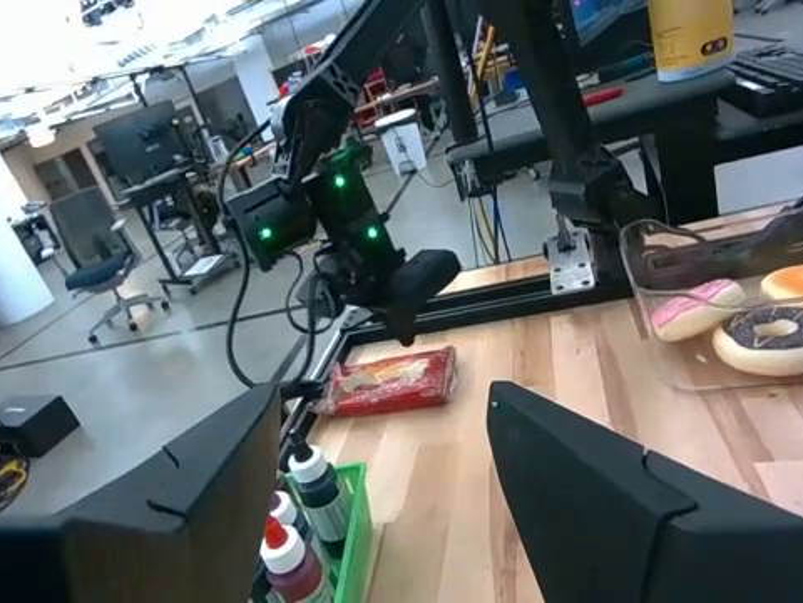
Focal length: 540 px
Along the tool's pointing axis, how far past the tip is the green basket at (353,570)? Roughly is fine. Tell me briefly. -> Something like 0.21 meters.
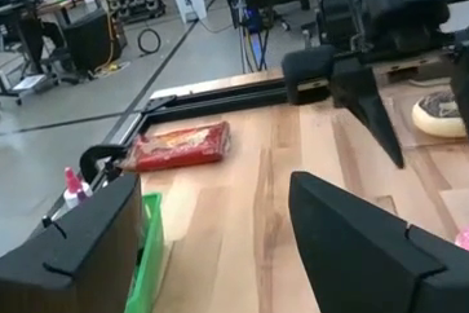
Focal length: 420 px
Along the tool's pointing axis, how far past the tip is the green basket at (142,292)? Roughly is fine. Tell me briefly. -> Something like 0.19 meters.
